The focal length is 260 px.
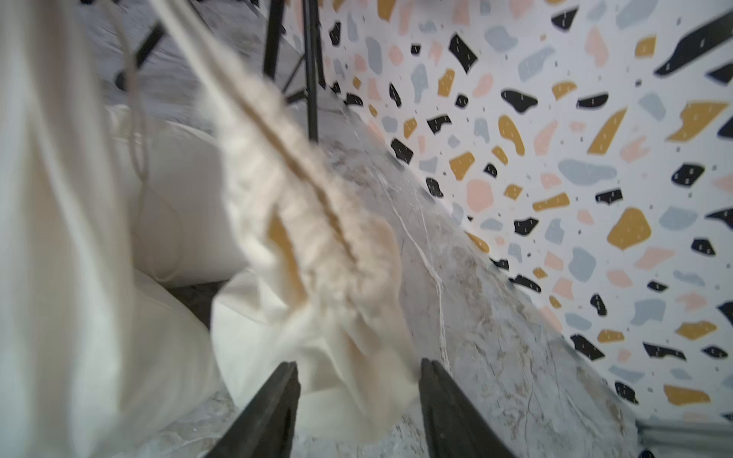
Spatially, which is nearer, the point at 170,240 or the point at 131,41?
the point at 170,240

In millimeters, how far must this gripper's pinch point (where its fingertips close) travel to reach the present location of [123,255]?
141

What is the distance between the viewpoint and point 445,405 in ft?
0.24

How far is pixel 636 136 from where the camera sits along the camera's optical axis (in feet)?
1.04

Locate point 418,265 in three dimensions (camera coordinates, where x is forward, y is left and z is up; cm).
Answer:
(42.3, -9.5, -5.7)

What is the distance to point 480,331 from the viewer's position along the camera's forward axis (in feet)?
1.34

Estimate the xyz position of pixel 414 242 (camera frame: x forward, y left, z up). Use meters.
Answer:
(0.441, -0.093, -0.024)

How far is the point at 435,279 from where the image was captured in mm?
423

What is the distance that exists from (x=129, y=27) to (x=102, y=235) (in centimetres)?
49.5

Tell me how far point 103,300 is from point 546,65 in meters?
0.49

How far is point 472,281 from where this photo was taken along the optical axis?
451 mm

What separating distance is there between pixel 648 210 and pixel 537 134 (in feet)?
0.54

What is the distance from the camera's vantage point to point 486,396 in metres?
0.36

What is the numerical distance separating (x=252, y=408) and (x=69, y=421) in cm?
15.4

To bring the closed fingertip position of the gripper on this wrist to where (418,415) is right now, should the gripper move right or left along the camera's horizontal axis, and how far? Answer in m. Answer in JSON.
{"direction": "right", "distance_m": 0.071}

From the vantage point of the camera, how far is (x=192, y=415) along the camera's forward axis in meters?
0.24

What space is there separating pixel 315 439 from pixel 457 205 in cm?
42.5

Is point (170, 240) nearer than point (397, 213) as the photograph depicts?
Yes

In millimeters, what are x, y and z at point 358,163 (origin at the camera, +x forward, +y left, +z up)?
(477, 4, 111)

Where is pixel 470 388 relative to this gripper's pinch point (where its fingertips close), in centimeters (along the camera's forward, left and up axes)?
(26.4, -15.3, -16.0)

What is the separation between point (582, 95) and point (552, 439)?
44.7 cm

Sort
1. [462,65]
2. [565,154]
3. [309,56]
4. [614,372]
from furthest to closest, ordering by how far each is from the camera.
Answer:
1. [614,372]
2. [462,65]
3. [565,154]
4. [309,56]

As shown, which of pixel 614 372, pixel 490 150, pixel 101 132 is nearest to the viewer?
pixel 101 132

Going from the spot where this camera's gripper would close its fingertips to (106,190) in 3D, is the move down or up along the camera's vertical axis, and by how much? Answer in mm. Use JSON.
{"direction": "up", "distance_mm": 68}

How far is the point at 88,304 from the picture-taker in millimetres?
130

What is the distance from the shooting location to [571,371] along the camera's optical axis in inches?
17.31

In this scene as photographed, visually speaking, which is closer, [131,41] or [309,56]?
[309,56]
